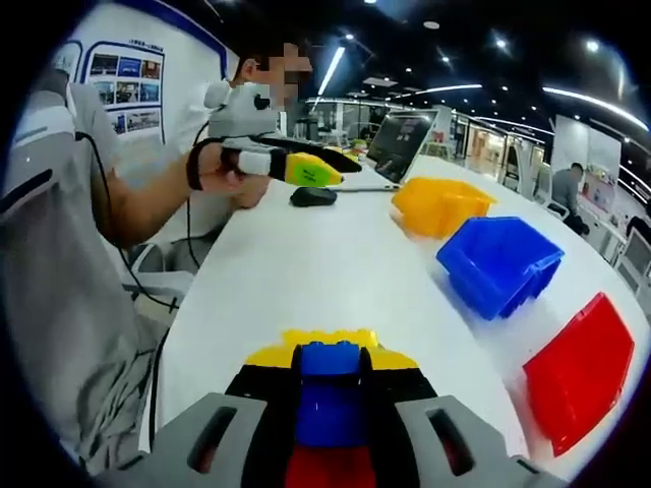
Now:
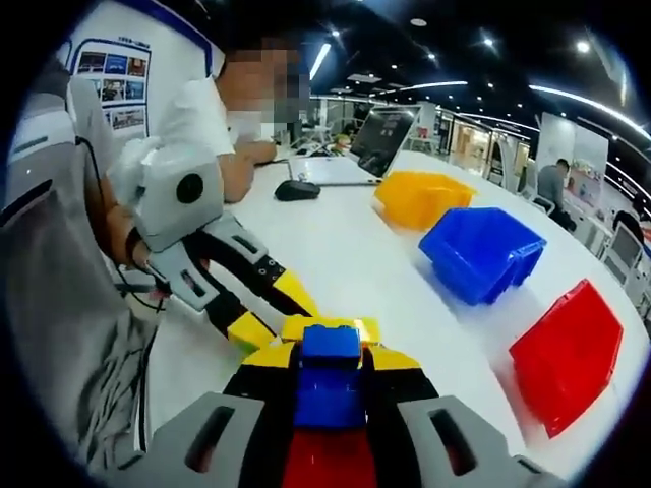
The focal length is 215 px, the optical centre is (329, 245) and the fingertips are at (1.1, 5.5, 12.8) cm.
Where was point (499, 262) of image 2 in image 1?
[517, 276]
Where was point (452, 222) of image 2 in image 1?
[470, 232]
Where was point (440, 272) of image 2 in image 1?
[458, 285]
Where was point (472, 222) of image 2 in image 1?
[491, 232]
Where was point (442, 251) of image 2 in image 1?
[460, 263]
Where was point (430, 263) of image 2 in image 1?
[447, 275]
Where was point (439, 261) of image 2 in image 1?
[457, 273]
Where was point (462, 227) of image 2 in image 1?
[480, 237]
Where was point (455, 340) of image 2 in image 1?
[469, 354]
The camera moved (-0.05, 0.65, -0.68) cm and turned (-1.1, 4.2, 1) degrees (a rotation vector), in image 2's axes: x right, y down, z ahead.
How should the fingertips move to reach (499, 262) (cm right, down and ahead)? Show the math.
In image 1: (517, 276)
Lens distortion: too large to triangulate
Estimated depth ≈ 16.8 cm
Right of the camera ≈ 17.3 cm
Down from the camera ≈ 1.8 cm
Offset = (right, down, depth) - fingertips = (17.3, 1.8, 16.8) - (1.1, 5.5, 12.8) = (16.2, -3.7, 4.0) cm
Between the fingers? no
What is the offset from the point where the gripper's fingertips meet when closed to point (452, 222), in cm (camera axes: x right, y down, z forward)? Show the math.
In image 1: (470, 232)
Lens distortion: too large to triangulate
Estimated depth ≈ 24.8 cm
Right of the camera ≈ 16.0 cm
Down from the camera ≈ -3.0 cm
Offset = (right, down, depth) - fingertips = (16.0, -3.0, 24.8) - (1.1, 5.5, 12.8) = (14.9, -8.5, 12.0) cm
Between the fingers? no
